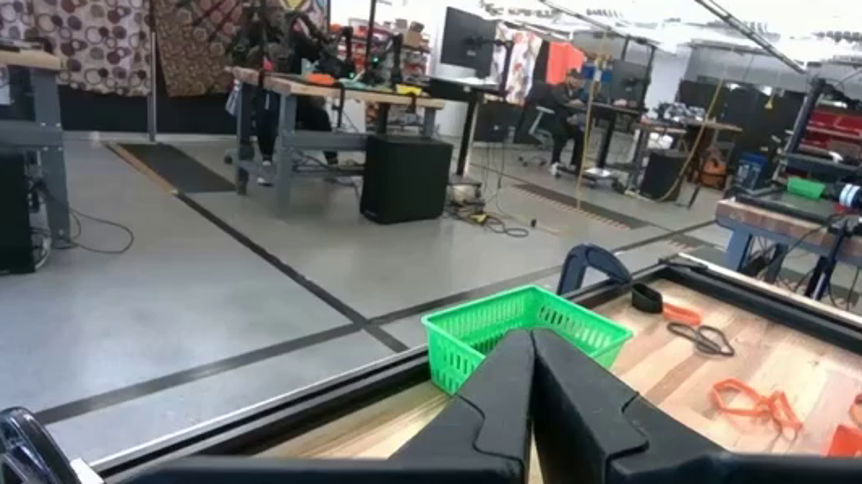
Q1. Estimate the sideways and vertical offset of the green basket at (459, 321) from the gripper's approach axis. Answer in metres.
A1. Left by 0.033 m, down by 0.138 m

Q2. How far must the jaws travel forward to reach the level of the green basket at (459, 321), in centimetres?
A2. 29.6 cm

